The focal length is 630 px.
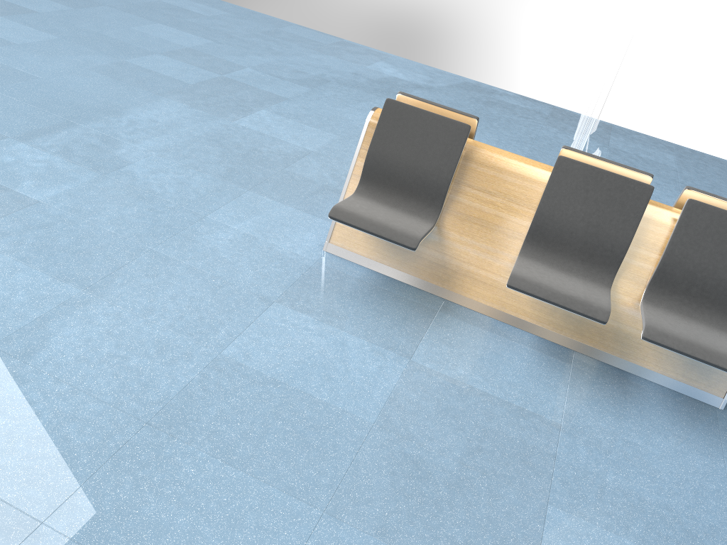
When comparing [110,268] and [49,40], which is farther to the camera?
[49,40]

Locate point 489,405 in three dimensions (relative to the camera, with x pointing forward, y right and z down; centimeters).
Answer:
(284, 57, 60)

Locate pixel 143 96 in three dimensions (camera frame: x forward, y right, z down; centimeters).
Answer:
(515, -180, -144)

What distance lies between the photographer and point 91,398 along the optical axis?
238 centimetres

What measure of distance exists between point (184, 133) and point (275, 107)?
1.16 m

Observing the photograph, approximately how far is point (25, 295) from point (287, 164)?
223cm

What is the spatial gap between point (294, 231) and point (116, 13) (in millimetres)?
4974

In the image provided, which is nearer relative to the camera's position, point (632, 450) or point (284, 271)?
point (632, 450)

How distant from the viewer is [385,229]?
10.5ft

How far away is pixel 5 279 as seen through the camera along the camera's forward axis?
9.38 feet

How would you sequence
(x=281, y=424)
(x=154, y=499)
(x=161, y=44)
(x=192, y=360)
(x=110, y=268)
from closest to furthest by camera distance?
(x=154, y=499), (x=281, y=424), (x=192, y=360), (x=110, y=268), (x=161, y=44)

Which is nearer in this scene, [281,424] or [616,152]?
[281,424]

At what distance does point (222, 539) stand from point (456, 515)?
0.84 metres

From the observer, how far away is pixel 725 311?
3.11 metres

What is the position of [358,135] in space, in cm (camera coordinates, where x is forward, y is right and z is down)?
(548, -5, -120)

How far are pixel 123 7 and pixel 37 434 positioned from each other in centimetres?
669

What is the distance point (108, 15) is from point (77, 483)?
638 centimetres

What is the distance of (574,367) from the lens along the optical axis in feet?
10.6

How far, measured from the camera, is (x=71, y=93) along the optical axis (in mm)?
4889

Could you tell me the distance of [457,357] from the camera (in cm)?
309

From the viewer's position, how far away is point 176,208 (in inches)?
147

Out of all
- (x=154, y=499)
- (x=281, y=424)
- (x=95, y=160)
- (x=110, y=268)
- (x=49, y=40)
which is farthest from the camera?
(x=49, y=40)

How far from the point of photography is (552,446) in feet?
8.87
